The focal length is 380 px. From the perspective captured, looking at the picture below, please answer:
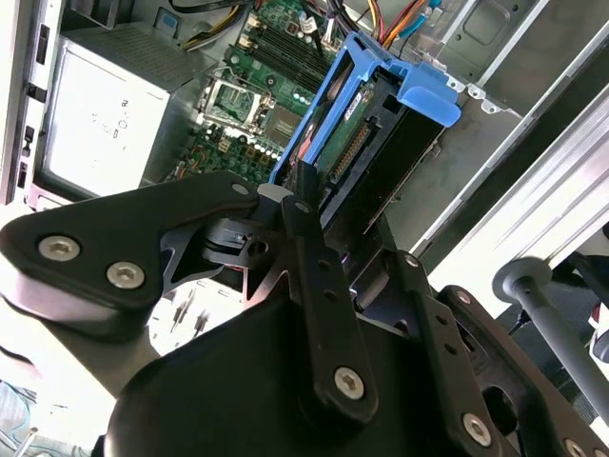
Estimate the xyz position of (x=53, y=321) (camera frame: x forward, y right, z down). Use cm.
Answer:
(6.5, -4.4, 1.7)

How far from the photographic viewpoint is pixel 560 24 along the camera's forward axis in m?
0.32

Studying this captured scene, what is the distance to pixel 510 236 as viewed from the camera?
20.12 inches

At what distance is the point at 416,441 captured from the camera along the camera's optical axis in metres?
0.07

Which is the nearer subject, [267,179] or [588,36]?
[588,36]

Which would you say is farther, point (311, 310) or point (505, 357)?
point (505, 357)

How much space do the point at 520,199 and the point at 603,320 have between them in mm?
695

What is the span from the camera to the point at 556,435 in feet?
0.26

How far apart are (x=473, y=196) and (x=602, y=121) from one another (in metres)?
0.26

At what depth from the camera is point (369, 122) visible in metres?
0.13

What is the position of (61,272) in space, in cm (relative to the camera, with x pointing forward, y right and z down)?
(6.3, -4.1, 0.8)

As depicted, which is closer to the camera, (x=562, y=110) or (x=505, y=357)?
(x=505, y=357)

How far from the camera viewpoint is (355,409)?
0.06 meters

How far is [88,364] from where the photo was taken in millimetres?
63

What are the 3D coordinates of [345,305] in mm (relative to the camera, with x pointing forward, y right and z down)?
(82, 9, 17)

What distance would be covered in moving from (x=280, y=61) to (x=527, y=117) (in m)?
0.24

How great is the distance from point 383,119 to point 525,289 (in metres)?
0.50

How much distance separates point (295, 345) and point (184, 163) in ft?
1.38

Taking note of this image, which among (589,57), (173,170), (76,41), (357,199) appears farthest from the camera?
(173,170)

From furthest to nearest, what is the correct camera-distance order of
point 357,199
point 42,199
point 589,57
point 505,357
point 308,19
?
1. point 308,19
2. point 42,199
3. point 589,57
4. point 357,199
5. point 505,357

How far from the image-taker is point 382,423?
68mm

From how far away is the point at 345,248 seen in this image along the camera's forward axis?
0.14 m

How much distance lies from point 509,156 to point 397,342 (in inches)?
9.48
